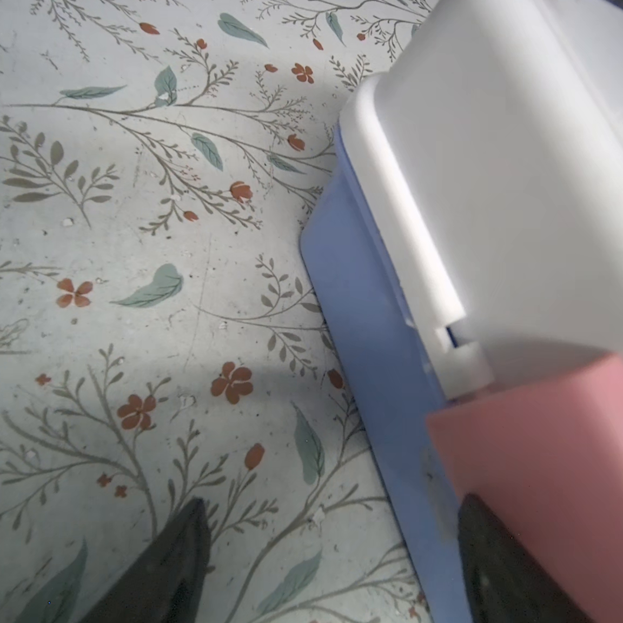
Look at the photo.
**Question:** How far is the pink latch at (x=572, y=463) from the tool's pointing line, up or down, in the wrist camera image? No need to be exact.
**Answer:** 1 inch up

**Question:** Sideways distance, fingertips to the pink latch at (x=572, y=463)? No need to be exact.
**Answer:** 2 inches right

